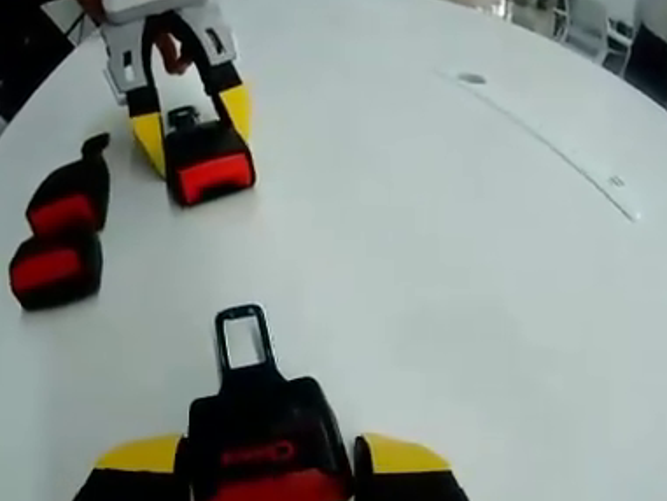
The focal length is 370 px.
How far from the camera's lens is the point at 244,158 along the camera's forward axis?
0.219 metres

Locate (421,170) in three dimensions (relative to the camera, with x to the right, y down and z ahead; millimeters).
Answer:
(68, -60, 273)

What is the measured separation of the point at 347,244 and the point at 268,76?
0.313 m

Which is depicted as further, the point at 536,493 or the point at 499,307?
the point at 499,307

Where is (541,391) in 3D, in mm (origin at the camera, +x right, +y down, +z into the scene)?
(105, 64, 150)

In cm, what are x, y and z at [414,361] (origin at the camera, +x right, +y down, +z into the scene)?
(3.8, 4.9, 16.2)

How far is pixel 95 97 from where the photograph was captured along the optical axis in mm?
430

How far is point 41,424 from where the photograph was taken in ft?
0.390

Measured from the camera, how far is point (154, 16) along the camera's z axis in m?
0.216

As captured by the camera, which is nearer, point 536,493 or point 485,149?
point 536,493

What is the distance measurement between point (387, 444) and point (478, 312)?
107 millimetres

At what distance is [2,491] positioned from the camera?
0.292 ft

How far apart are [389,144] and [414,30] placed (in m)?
0.457

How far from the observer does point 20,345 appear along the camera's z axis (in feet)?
0.482

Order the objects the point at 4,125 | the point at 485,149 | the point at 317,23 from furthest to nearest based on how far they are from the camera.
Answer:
the point at 317,23 > the point at 4,125 > the point at 485,149

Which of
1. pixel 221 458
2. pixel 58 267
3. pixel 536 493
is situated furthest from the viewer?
pixel 58 267

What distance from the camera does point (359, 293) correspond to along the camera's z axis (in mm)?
188

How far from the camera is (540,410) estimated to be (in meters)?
0.143

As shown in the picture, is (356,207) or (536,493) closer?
(536,493)

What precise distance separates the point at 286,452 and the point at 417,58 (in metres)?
0.532

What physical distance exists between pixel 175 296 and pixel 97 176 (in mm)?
114

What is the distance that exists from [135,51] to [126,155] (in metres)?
0.108

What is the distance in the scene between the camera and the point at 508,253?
0.705ft
